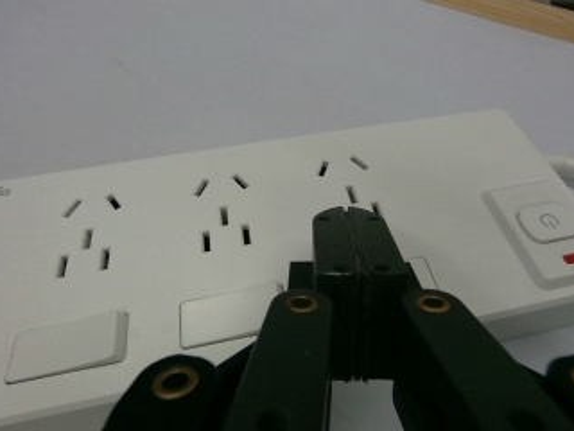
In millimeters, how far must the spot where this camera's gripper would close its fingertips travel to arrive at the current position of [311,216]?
20

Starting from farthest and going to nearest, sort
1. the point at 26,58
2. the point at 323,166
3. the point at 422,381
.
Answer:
1. the point at 26,58
2. the point at 323,166
3. the point at 422,381

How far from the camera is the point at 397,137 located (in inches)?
5.90

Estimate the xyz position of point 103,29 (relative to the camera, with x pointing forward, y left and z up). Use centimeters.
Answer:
(26.3, 12.0, 12.2)

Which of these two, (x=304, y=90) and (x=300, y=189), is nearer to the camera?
(x=300, y=189)

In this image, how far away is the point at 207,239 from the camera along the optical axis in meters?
0.128

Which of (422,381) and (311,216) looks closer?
(422,381)

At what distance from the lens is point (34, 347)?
0.107 meters

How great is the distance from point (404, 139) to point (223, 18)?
17.9cm

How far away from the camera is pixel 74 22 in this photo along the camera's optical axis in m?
0.271

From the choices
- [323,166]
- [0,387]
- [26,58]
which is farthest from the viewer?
[26,58]

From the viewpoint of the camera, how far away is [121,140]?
0.634 ft

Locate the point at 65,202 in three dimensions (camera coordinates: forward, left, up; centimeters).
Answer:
(13.9, 7.6, 0.5)

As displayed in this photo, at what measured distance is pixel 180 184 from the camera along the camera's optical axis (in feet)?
0.462

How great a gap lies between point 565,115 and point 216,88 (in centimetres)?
18.4

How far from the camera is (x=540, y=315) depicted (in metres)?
0.110

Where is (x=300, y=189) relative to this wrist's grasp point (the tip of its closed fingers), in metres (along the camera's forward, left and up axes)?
(0.024, 0.011, 0.015)

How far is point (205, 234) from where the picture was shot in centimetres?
12.8

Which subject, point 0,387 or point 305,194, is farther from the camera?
point 305,194

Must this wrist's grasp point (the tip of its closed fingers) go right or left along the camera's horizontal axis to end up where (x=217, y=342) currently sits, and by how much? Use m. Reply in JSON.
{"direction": "left", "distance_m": 0.034}

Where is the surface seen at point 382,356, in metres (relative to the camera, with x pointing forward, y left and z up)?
(0.077, -0.019, -0.028)

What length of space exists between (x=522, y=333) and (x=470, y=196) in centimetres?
4.7

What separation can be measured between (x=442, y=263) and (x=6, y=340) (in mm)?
124

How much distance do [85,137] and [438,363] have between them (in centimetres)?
19.5

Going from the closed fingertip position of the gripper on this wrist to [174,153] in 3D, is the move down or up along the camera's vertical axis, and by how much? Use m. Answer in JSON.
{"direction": "up", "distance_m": 0.035}

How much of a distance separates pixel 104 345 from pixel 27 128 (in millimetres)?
150

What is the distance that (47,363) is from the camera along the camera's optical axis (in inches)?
4.09
